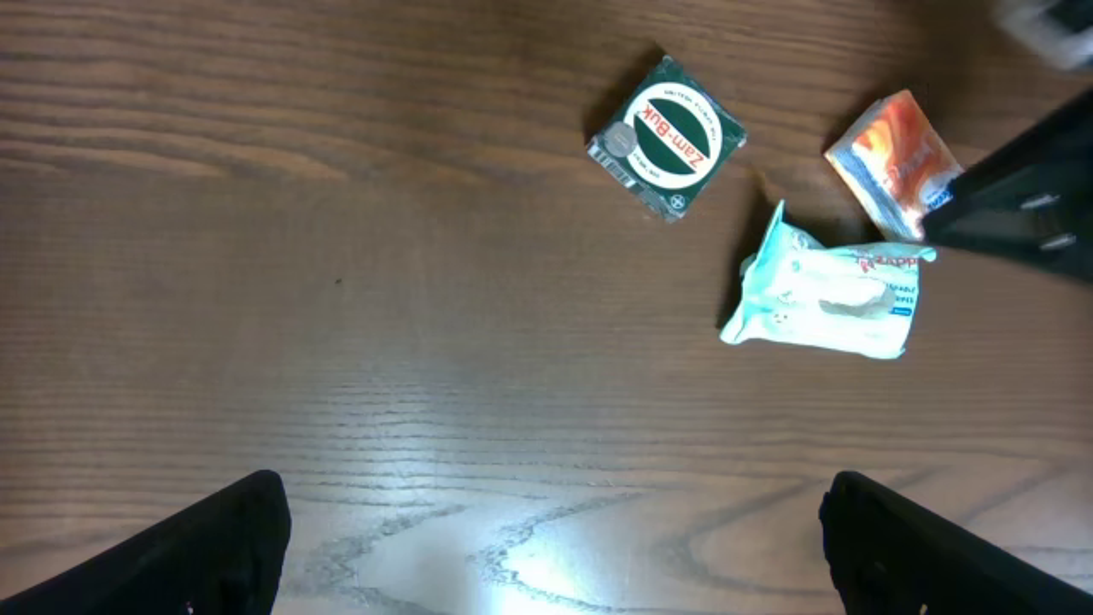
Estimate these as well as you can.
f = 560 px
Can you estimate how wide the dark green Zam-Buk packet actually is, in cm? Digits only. 6.1
